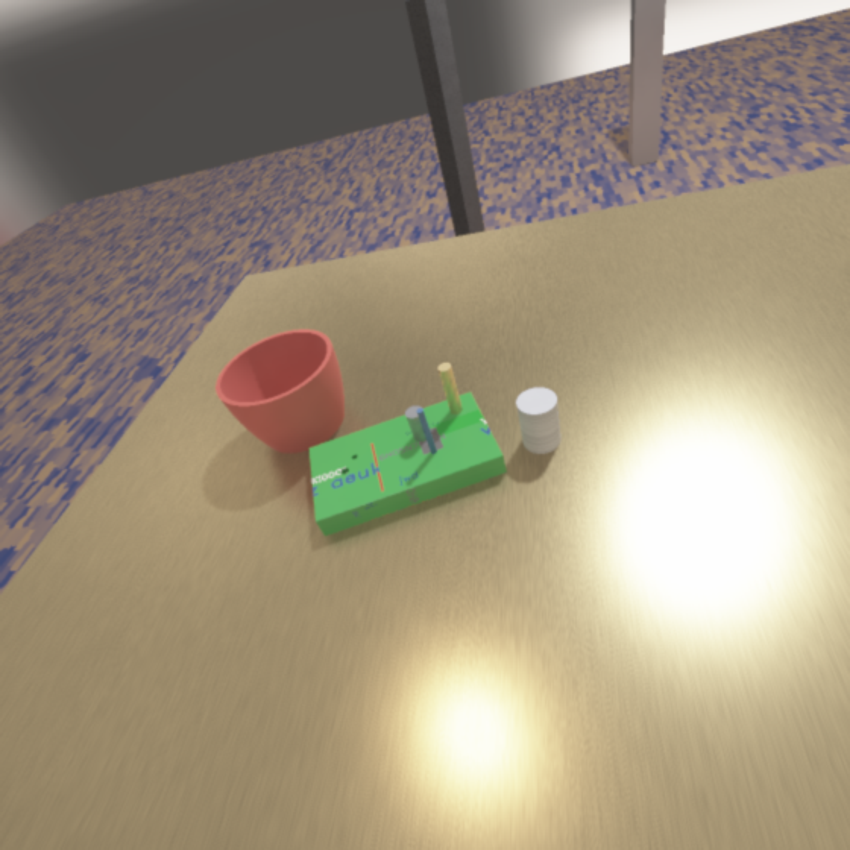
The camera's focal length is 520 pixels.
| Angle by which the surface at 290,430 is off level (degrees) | 78 degrees |
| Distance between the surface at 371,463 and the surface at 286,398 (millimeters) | 85 millimeters |
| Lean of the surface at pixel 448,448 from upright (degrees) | 90 degrees |
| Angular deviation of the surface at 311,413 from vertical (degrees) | 10 degrees |
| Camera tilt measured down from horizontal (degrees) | 41 degrees |
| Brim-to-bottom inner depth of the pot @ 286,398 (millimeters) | 64 millimeters |
